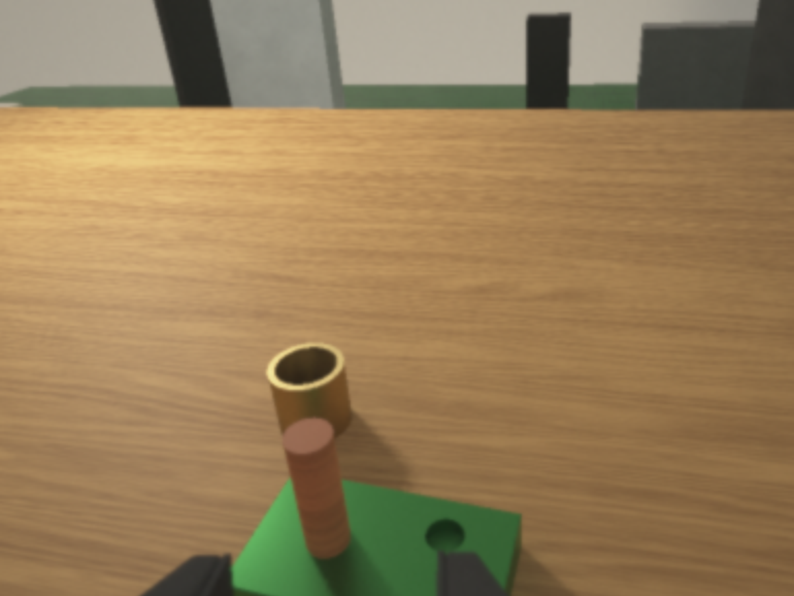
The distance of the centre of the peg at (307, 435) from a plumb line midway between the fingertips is 8 cm.
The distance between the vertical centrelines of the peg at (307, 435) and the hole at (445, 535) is 4 cm.
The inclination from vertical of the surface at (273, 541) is 90°.
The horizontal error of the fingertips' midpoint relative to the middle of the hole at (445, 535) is 7 cm.
